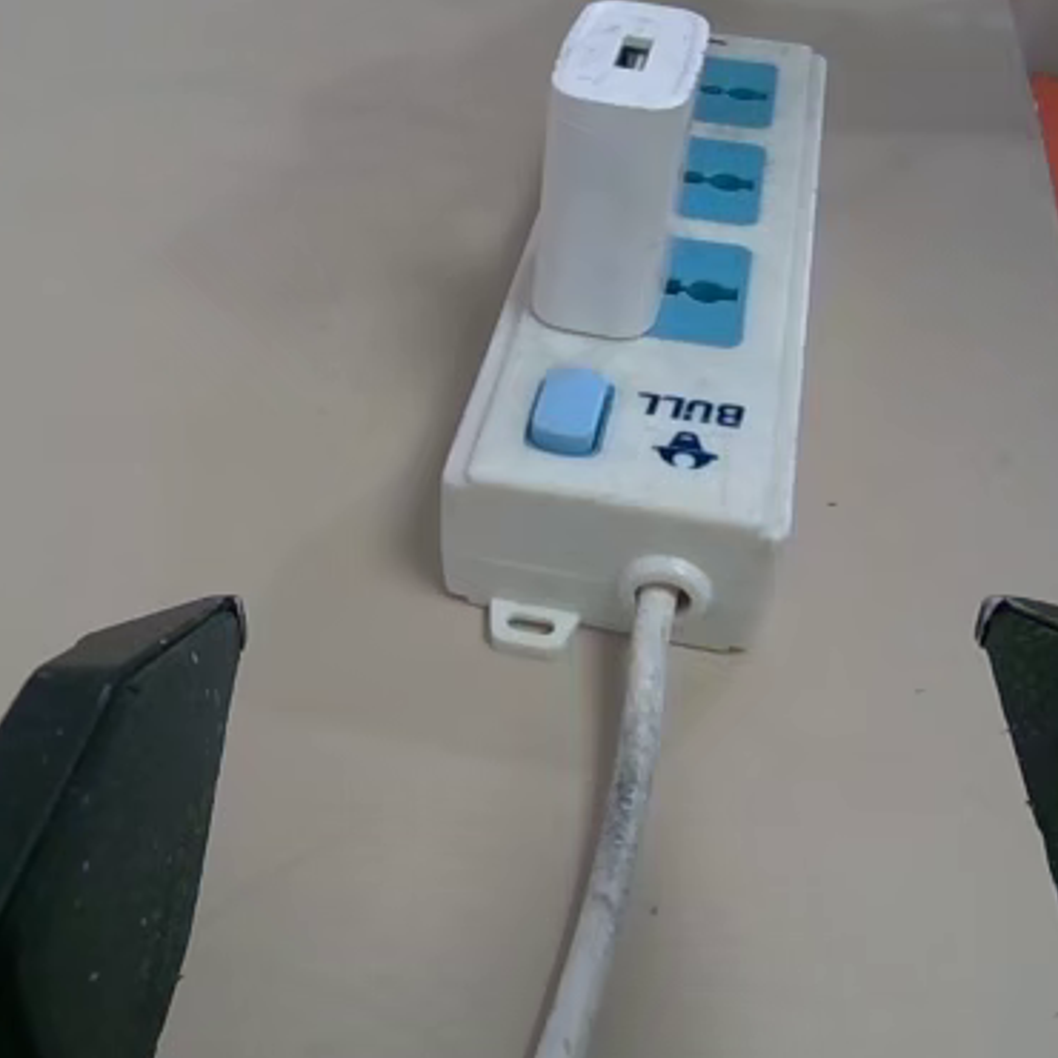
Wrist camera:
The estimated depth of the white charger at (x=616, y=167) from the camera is 18 cm.
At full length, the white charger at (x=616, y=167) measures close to 6 cm.
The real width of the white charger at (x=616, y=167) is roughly 2 cm.
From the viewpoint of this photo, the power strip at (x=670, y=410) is 19 cm away.
